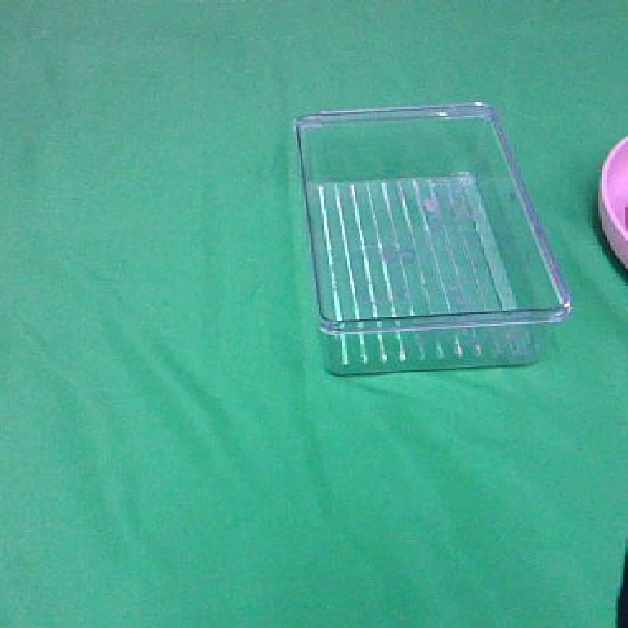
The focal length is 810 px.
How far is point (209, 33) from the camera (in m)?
0.693
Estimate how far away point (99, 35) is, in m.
0.692
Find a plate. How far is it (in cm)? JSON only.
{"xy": [622, 233], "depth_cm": 49.2}
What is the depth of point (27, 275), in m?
0.511
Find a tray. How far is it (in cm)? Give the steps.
Location: (430, 339)
Opposite edges: (310, 251), (538, 225)
Apparent span = √((538 − 310)² + (251 − 225)²) = 229 px
Real span ≈ 14.1 cm
Distance = focal length × real span / apparent span = 810 × 14.1 / 229 = 49.9 cm
